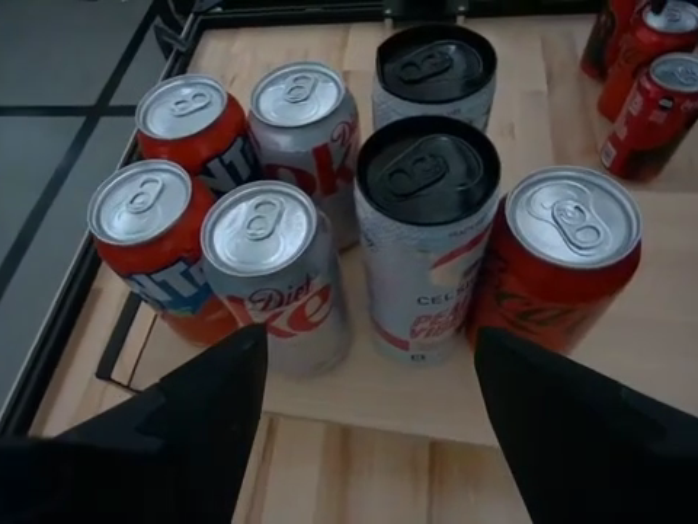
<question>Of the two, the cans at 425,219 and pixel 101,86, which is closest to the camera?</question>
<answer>The cans at 425,219.</answer>
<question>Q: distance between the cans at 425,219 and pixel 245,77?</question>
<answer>About 61 cm.</answer>
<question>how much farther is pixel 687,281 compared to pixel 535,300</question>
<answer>About 10 cm.</answer>
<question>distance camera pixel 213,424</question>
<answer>About 7 cm.</answer>
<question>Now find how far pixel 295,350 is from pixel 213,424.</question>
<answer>About 18 cm.</answer>
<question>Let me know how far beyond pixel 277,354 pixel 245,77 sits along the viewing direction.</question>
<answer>About 44 cm.</answer>
